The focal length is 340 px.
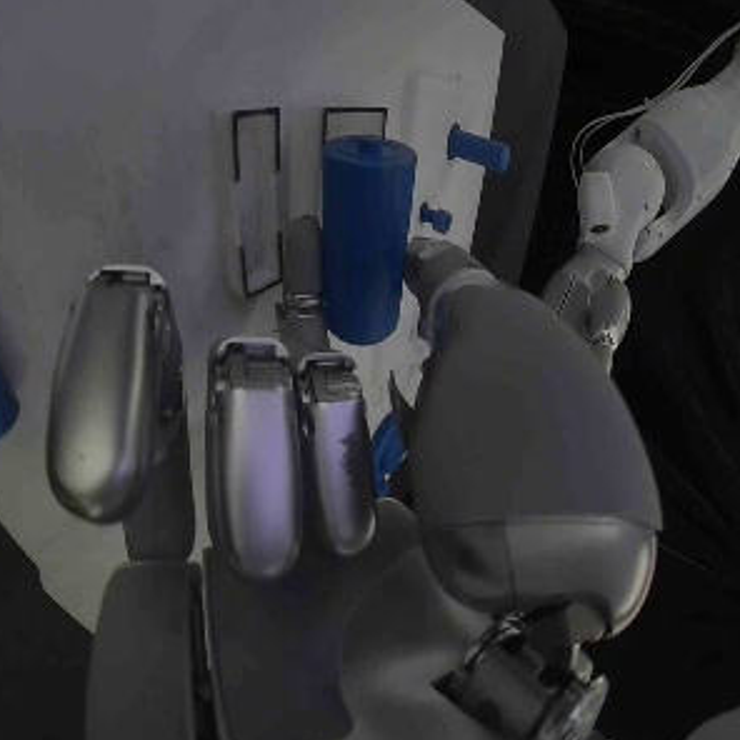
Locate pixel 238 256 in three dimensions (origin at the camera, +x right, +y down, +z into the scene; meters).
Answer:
(-0.048, -0.032, 0.115)

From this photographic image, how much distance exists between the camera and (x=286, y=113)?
103mm

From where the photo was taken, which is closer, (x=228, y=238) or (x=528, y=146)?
(x=228, y=238)

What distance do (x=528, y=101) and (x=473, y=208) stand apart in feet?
0.626

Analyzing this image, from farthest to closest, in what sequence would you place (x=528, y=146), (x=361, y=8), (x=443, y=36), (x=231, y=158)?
(x=528, y=146)
(x=443, y=36)
(x=361, y=8)
(x=231, y=158)

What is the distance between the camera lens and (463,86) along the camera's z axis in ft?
0.672

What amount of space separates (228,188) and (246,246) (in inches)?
0.72

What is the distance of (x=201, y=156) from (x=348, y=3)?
8.7 centimetres

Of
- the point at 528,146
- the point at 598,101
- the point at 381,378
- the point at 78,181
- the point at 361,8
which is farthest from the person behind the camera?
the point at 598,101

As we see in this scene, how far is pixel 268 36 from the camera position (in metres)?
0.094

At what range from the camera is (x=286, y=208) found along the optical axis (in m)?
0.120

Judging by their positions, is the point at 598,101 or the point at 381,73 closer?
the point at 381,73

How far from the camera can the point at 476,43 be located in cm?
20.1

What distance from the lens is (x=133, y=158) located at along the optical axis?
79mm

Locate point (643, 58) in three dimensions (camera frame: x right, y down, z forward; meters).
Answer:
(0.972, -0.828, 0.724)

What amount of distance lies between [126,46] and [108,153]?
26 millimetres

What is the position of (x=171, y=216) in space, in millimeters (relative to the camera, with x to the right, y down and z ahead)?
(-67, -39, 96)

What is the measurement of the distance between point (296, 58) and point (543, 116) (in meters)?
0.505

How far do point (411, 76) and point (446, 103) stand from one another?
4.3 centimetres

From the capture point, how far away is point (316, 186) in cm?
12.5

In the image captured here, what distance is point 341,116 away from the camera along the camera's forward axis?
0.114 metres

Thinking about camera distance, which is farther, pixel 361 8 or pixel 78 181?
pixel 361 8

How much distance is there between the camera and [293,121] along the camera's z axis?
0.106 m
